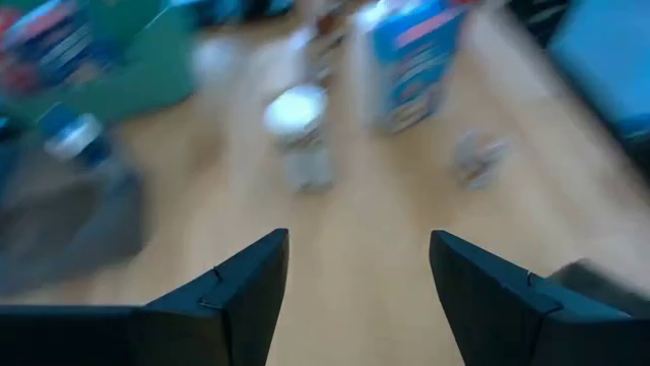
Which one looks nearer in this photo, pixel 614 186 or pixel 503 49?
pixel 614 186

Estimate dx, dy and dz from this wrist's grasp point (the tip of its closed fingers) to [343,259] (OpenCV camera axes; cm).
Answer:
(0.5, 5.3, 21.2)

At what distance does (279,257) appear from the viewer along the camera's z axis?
3.65 inches

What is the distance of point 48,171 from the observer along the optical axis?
41.7 centimetres

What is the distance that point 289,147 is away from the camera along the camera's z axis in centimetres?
29.5

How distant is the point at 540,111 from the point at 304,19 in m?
0.38

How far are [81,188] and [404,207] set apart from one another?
39.0cm

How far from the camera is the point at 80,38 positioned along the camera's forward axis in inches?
15.11

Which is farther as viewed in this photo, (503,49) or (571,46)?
(571,46)

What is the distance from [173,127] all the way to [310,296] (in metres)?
0.30

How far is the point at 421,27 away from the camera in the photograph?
11.65 inches

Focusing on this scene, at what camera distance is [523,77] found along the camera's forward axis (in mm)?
420

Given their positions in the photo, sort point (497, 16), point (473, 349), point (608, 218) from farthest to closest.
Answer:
point (497, 16) → point (608, 218) → point (473, 349)

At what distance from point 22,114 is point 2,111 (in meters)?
0.02

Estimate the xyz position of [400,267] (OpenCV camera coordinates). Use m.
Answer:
(0.069, 0.077, 0.312)

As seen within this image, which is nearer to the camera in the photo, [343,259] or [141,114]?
[343,259]

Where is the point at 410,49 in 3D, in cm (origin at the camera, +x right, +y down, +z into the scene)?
(7.6, -12.6, 30.0)

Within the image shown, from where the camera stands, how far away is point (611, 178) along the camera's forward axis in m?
0.34

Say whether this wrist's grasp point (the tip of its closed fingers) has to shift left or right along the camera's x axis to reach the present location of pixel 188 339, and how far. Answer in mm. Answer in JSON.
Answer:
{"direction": "left", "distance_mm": 30}

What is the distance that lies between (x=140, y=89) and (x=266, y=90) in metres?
0.16

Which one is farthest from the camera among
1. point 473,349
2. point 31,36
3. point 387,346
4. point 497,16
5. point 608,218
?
point 497,16

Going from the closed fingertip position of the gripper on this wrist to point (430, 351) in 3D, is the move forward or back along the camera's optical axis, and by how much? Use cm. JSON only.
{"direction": "forward", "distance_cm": 16.3}

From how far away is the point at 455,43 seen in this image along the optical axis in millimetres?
326

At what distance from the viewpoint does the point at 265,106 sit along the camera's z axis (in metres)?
0.44

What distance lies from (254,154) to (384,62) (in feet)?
0.61

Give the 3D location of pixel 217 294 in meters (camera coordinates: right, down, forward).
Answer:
(-0.021, 0.021, 0.064)

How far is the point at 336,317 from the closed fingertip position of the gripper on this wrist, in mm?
210
